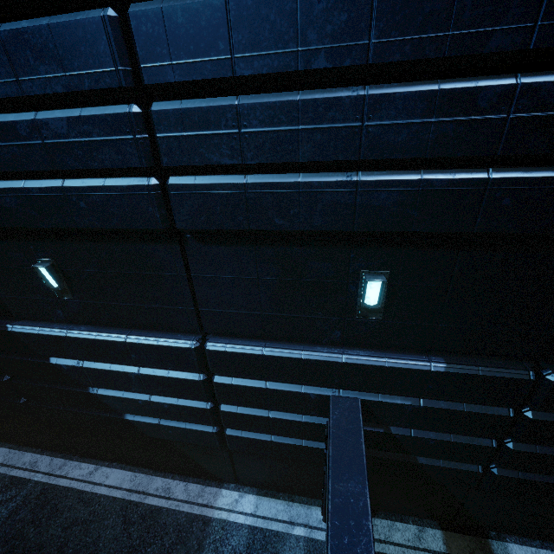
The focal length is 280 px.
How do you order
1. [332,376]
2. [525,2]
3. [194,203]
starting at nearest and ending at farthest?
1. [525,2]
2. [194,203]
3. [332,376]

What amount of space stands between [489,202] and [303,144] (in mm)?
2395

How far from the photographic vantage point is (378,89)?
3.09 meters

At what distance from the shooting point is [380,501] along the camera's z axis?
754 cm

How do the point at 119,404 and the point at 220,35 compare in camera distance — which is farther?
the point at 119,404

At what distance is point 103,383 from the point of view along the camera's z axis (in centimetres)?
680

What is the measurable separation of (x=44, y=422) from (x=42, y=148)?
8.99 metres

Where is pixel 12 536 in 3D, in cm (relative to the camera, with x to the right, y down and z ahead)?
(-741, 726, 776)

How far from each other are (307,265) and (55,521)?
10.6m

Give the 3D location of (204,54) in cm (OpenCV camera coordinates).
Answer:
(-83, -256, 319)

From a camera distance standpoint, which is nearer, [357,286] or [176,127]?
[176,127]

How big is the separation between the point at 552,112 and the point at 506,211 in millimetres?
1048

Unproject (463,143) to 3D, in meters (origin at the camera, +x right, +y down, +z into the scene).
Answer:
(2.13, -1.52, 3.16)

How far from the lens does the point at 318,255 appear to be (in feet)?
14.4

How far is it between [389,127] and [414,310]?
280 centimetres

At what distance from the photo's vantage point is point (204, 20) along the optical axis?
304cm

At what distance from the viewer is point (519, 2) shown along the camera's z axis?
2.56 meters

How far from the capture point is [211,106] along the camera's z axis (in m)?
3.43

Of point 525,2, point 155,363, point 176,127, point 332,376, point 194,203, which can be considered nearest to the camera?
point 525,2

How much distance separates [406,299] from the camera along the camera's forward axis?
4469 millimetres

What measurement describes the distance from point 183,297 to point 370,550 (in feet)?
15.2

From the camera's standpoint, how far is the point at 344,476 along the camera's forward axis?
4227 mm

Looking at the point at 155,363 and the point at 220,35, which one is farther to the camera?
the point at 155,363
